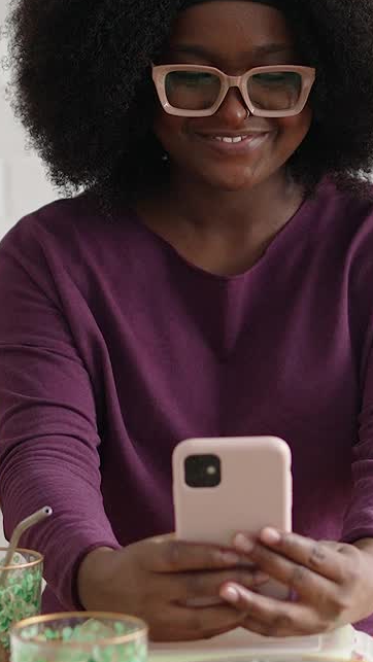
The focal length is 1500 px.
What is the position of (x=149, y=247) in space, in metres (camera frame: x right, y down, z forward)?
(-0.04, -0.10, 1.72)

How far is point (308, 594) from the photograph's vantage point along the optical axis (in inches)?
49.0

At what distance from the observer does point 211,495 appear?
1197mm

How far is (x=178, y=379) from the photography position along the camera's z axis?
1.69 meters

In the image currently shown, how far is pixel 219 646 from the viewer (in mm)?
1282

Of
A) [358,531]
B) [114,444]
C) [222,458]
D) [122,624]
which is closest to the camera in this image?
[122,624]

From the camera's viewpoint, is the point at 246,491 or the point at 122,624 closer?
the point at 122,624

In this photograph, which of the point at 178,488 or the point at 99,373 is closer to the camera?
the point at 178,488

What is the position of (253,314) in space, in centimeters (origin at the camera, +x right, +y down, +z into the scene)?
(8, -2, 171)

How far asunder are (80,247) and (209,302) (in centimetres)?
16

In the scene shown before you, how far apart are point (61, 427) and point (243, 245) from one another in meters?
0.34

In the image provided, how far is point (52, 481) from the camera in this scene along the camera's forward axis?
1.46m

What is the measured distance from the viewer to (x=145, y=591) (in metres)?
1.28

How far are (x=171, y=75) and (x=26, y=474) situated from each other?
462mm

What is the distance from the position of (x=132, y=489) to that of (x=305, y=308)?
28 cm

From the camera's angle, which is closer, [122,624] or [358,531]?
[122,624]

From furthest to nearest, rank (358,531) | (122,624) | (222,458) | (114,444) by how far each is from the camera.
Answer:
(114,444) > (358,531) > (222,458) > (122,624)

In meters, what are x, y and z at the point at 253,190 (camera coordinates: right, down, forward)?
(0.08, -0.16, 1.75)

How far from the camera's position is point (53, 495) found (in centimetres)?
143

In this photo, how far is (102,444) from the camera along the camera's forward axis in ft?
5.56

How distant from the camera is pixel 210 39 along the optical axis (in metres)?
1.64

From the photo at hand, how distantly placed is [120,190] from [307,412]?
0.35 meters

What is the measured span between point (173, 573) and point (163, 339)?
48 cm
